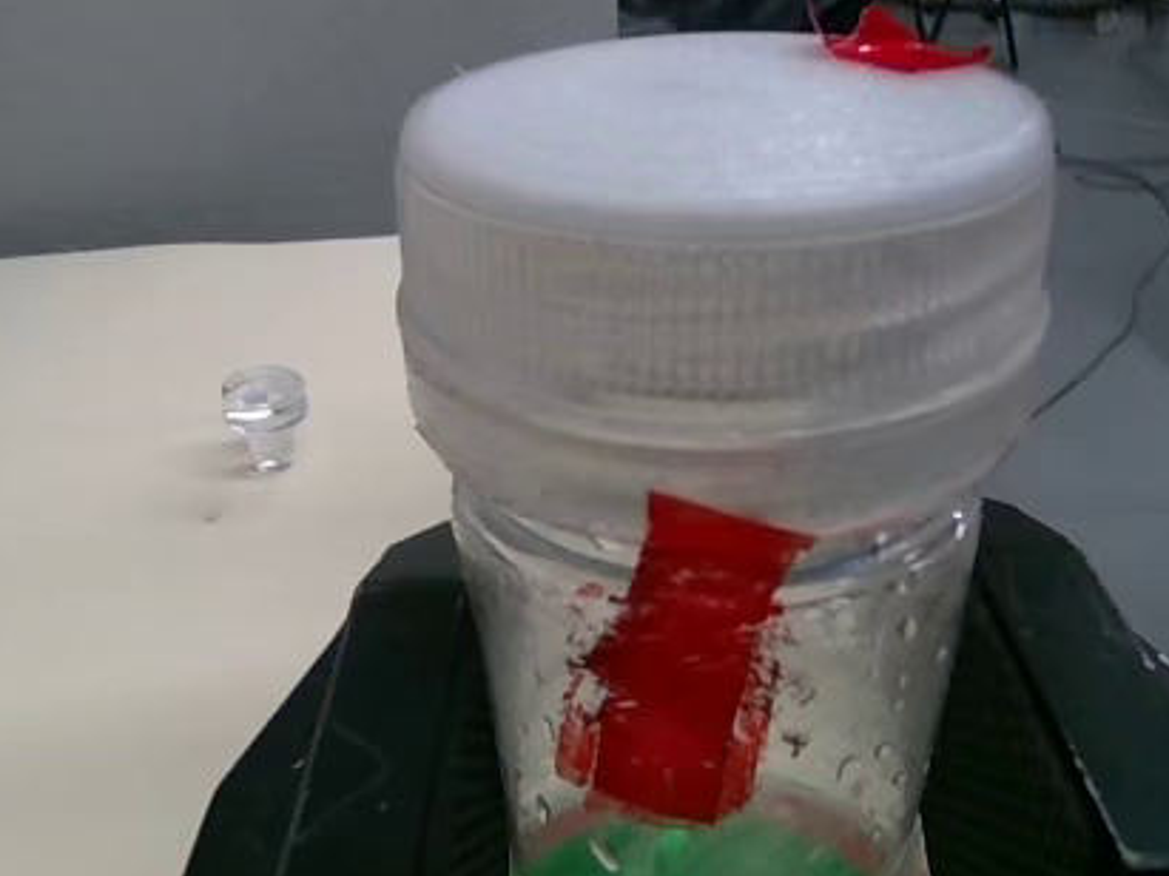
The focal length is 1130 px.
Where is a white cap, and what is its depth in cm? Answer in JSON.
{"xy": [721, 268], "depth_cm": 5.3}
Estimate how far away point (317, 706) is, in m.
0.067
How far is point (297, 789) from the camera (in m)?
0.062
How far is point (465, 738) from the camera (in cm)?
6.6
